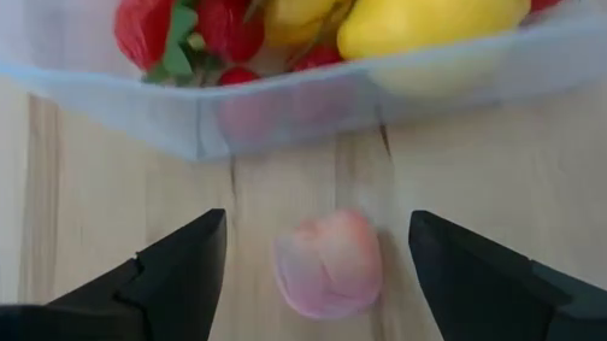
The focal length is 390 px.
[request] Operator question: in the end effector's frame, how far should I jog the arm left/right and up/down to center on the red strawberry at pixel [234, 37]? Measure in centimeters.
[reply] 2.5 centimeters to the left, 4.9 centimeters up
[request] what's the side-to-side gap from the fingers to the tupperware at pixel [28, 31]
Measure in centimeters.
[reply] 11.6 centimeters to the left
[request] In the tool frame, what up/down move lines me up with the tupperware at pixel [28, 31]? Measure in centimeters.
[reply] 5.0 centimeters up
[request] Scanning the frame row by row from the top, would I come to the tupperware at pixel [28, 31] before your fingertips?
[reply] yes
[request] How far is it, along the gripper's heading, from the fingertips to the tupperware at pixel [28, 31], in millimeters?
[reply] about 70 millimeters
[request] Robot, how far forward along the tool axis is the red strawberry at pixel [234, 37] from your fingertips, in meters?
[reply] about 0.024 meters
